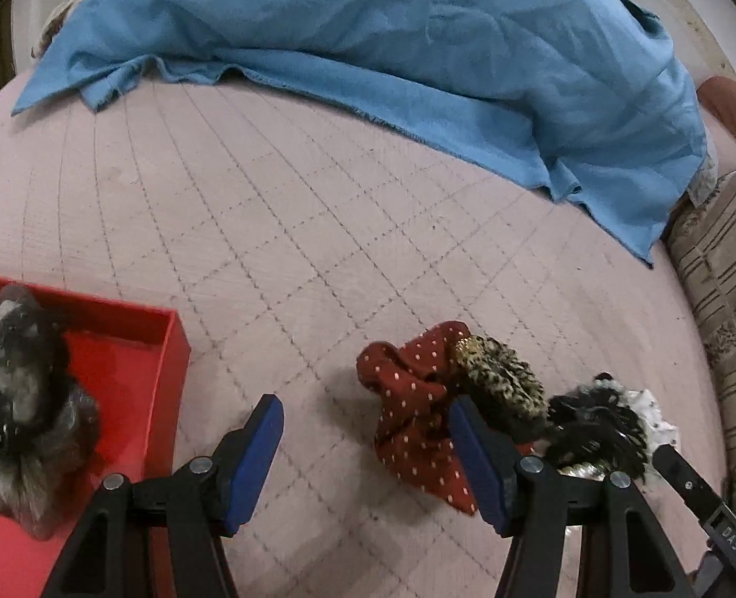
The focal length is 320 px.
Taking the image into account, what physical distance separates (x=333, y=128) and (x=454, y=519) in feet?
0.960

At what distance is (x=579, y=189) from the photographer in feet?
1.021

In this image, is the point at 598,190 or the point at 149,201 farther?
the point at 598,190

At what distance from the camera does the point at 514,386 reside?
0.120m

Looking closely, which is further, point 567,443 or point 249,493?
point 567,443

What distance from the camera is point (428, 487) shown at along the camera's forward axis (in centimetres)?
10.9

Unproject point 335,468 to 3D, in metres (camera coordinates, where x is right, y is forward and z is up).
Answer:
(-0.014, 0.124, -0.073)

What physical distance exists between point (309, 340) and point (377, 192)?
12.3cm

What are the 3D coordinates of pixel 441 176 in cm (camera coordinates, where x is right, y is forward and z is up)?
(6.2, 25.7, 10.5)

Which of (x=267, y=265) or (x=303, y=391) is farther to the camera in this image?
(x=267, y=265)

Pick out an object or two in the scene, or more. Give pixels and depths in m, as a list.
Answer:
- leopard scrunchie (501, 380): 0.120 m
- quilted pink bed cover (318, 202): 0.198 m
- red dotted scrunchie (417, 401): 0.116 m

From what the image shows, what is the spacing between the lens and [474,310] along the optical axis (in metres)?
0.192

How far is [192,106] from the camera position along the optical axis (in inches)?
8.86

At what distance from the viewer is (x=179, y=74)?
0.806 feet

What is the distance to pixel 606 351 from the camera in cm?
21.7

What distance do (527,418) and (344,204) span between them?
0.164m

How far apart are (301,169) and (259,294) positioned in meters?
0.106

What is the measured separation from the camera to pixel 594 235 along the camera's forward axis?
1.021ft
